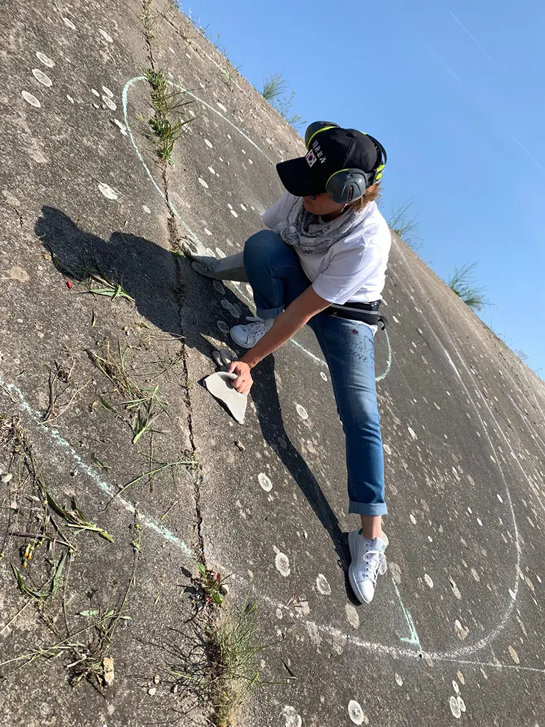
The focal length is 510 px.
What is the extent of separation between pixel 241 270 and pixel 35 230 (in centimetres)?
109

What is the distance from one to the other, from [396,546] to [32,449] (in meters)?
1.94

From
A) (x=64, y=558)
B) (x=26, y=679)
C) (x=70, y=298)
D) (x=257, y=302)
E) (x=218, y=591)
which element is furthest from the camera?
(x=257, y=302)

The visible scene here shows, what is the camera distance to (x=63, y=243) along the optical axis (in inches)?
84.7

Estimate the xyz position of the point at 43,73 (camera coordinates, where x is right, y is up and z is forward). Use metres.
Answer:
(-1.26, 1.59, 2.77)

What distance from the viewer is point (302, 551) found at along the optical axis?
2123 millimetres

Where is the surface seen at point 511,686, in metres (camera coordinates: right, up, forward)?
(1.26, -1.70, 2.67)

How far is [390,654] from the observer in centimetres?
215

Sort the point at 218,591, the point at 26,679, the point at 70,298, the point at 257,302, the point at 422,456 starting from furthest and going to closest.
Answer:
1. the point at 422,456
2. the point at 257,302
3. the point at 70,298
4. the point at 218,591
5. the point at 26,679

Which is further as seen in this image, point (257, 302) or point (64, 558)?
point (257, 302)

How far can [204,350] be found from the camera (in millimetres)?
2436

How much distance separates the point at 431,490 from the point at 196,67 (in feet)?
14.6

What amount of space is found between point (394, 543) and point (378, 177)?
1.84 m

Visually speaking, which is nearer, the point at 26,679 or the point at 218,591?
the point at 26,679

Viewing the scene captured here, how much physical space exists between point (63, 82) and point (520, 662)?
165 inches

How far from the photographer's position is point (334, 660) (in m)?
1.89

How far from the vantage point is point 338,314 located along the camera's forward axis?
101 inches

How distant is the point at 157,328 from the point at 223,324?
0.52 m

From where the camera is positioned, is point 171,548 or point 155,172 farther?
point 155,172

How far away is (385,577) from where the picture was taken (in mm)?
2465

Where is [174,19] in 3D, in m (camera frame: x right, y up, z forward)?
(-1.02, 3.55, 5.23)

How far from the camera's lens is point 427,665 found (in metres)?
2.28

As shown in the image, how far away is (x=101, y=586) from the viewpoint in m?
1.43
